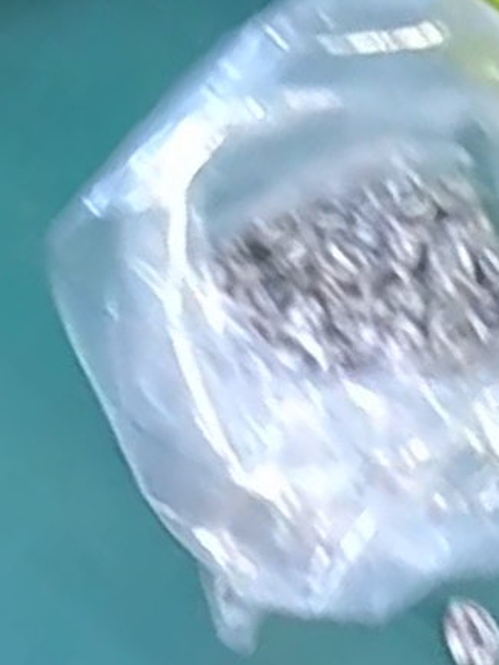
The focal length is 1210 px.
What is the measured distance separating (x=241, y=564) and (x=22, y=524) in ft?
0.349

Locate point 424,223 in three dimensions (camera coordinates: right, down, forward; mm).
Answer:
(59, -37, 409)

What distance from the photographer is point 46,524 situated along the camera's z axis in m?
0.365

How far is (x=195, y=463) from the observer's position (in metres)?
0.277

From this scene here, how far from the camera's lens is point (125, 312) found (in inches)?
10.40

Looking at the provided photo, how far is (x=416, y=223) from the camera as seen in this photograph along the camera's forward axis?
16.04 inches

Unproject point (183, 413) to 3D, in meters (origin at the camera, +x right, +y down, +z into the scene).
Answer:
(-0.015, 0.018, 0.275)

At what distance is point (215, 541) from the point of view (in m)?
0.278

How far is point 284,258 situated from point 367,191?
41mm

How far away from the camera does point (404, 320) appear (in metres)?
0.384

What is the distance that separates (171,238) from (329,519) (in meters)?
0.076

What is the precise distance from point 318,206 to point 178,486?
15.6 cm

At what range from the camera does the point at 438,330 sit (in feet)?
1.250

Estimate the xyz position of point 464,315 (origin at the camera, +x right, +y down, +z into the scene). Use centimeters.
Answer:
(6.7, -0.6, 38.0)

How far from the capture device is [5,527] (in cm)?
36.1

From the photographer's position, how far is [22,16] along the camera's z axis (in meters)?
0.502
